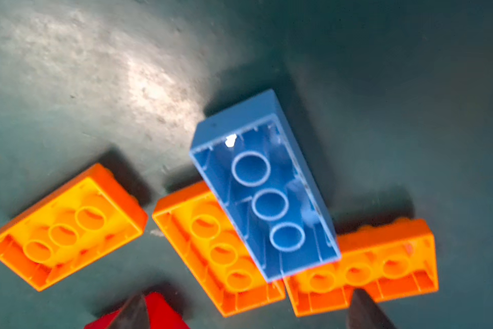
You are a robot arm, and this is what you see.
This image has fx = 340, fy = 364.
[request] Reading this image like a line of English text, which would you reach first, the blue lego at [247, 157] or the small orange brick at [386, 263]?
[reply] The blue lego.
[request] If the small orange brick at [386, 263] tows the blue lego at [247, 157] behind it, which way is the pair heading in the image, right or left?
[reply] Right.
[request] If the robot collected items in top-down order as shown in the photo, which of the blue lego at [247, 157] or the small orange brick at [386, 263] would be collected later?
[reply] The small orange brick.
